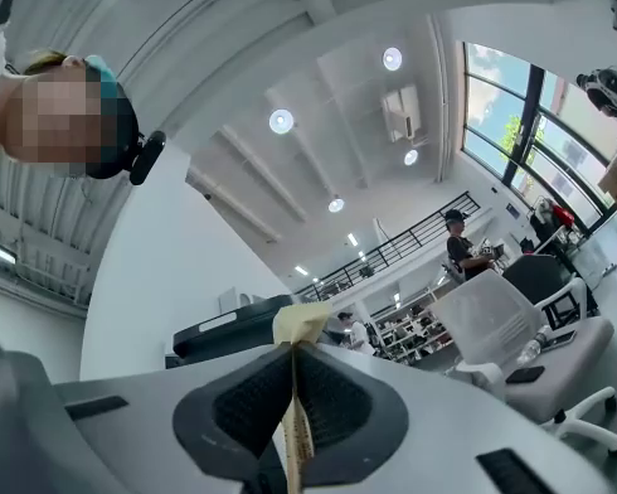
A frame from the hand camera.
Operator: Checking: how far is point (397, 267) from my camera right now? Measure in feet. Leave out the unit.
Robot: 17.2
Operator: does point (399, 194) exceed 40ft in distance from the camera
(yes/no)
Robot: no
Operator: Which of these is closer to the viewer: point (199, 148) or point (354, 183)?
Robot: point (199, 148)
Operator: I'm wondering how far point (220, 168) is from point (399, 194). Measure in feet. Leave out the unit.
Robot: 17.8
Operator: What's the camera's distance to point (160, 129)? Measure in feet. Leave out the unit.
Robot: 3.8
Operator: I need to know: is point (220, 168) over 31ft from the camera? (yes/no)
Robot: no
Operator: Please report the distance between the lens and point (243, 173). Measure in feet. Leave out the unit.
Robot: 15.1
